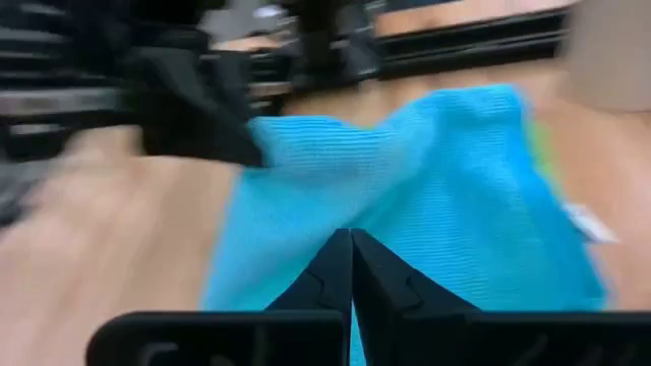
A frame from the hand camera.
Which sits further from the lens, the spot at pixel (587, 230) or the spot at pixel (231, 35)? The spot at pixel (231, 35).
Which sits further from the lens, the spot at pixel (58, 287) or the spot at pixel (149, 339)? The spot at pixel (58, 287).
Which sits further from the lens, the spot at pixel (615, 74) or the spot at pixel (364, 313)? The spot at pixel (615, 74).
depth of the spot at pixel (343, 298)
No need to be exact. About 6 centimetres.
What is the direct line distance between the spot at pixel (364, 313) and the spot at pixel (58, 287)? No need to be exact. Estimated: 34 centimetres.
What's the distance between the spot at pixel (149, 339) and the spot at pixel (615, 74)? No need to be exact. That's roughly 38 centimetres.
So how far is the spot at pixel (231, 35) from the spot at pixel (343, 298)? No need to be exact. 60 centimetres
